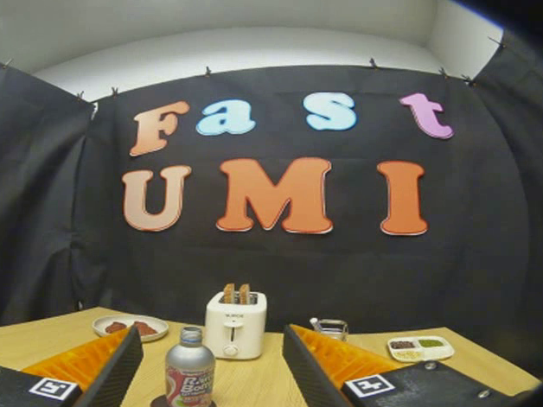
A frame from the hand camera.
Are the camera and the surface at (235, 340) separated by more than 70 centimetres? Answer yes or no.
no
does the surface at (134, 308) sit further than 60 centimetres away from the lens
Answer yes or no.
yes
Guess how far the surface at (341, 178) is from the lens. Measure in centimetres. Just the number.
89.7
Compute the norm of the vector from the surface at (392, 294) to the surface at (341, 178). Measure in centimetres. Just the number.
44.9
